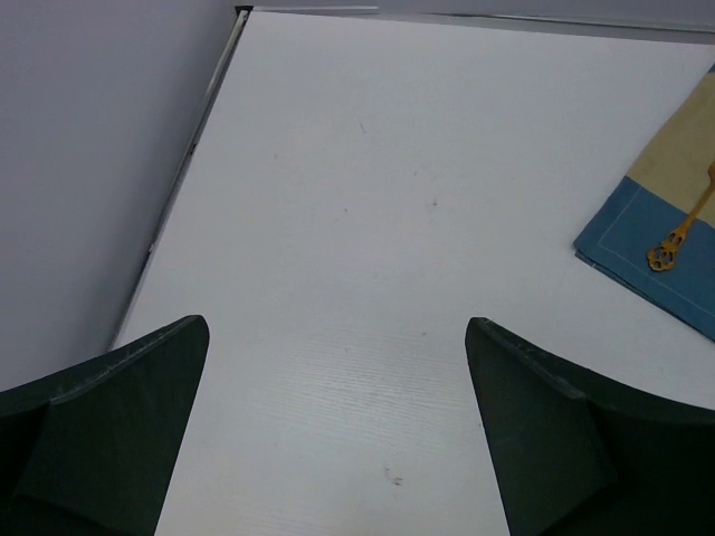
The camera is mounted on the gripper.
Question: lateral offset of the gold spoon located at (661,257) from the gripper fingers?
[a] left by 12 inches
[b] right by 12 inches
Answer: b

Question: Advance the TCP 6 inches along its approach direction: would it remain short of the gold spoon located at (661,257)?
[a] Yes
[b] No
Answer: a

